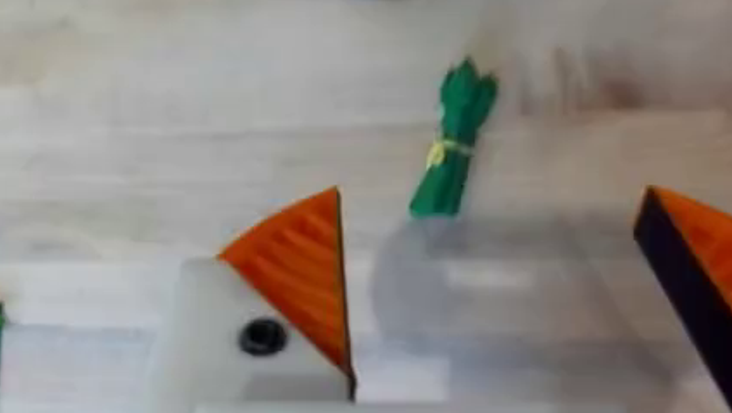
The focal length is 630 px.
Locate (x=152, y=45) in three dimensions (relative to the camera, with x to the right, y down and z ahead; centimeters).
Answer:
(-16.1, -12.1, 46.5)

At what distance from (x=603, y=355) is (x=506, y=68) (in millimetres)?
185

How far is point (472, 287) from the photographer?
1.294 ft

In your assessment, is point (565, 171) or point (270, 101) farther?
point (270, 101)

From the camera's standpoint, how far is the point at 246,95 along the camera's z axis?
44.4 centimetres

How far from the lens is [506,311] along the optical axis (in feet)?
1.274

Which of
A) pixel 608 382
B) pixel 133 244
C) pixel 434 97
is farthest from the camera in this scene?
pixel 133 244

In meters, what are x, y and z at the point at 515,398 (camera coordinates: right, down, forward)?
(0.089, 0.114, 0.382)

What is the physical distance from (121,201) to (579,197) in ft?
1.037

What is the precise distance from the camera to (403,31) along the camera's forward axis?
0.425m

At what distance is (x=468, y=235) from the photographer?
0.399 meters

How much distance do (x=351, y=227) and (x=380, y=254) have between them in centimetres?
2.7

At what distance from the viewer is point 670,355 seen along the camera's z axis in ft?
1.200

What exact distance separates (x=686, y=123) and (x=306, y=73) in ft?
0.797

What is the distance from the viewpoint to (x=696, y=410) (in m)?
0.360

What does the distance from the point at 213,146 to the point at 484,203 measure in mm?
193

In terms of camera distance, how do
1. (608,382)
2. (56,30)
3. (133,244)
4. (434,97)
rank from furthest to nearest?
(56,30), (133,244), (434,97), (608,382)

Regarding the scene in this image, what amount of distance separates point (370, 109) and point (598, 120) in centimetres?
14.4

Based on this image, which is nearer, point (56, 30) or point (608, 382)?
point (608, 382)

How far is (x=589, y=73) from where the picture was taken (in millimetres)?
395

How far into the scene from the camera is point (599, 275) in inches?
14.92

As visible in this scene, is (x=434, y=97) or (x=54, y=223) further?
(x=54, y=223)

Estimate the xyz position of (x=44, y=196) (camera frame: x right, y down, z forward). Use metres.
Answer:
(-0.245, -0.008, 0.471)
